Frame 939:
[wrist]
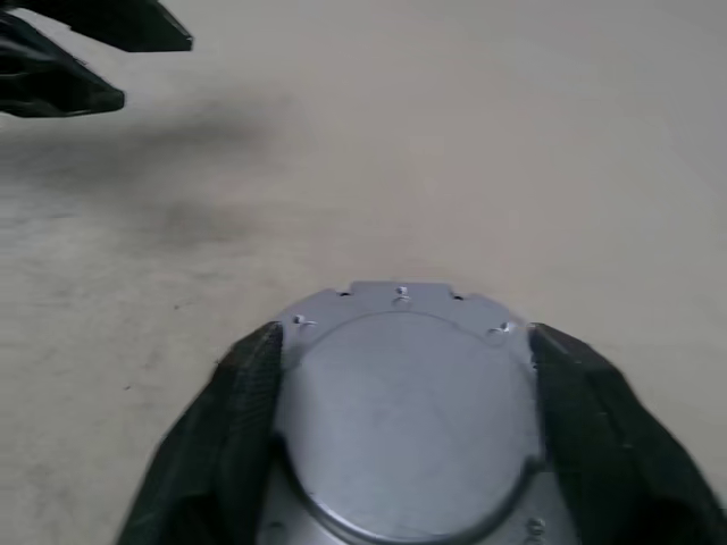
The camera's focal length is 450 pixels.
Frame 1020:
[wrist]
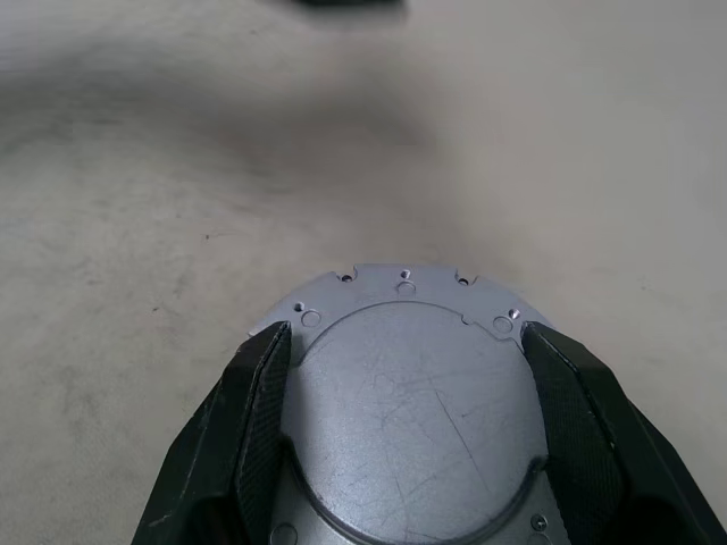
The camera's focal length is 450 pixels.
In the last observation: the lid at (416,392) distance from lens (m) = 0.094
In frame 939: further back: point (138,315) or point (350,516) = point (138,315)
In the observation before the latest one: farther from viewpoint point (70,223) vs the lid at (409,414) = point (70,223)
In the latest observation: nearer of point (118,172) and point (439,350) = point (439,350)
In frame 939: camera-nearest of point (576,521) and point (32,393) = point (576,521)
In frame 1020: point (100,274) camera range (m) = 0.142
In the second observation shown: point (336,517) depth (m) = 0.079
